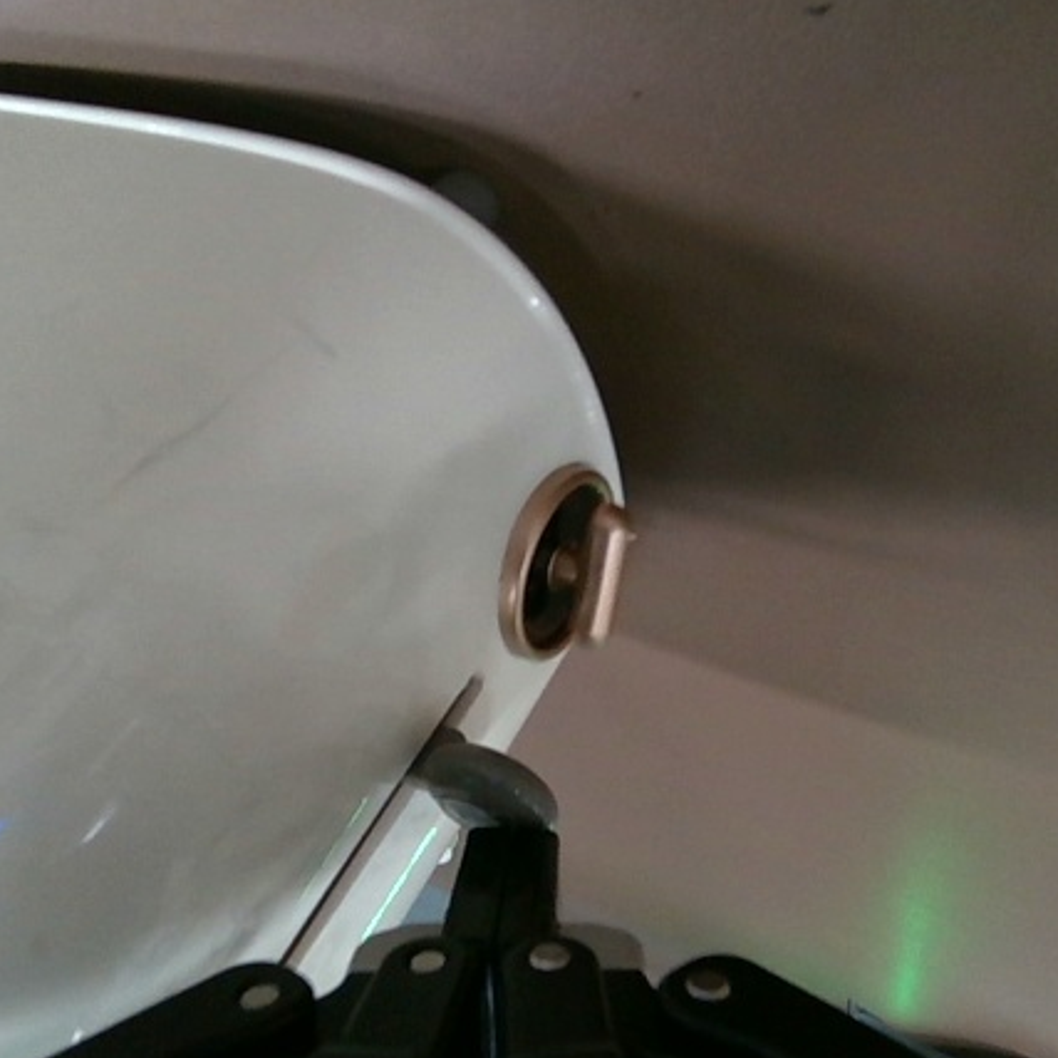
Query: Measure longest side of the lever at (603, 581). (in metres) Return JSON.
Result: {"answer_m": 0.037}
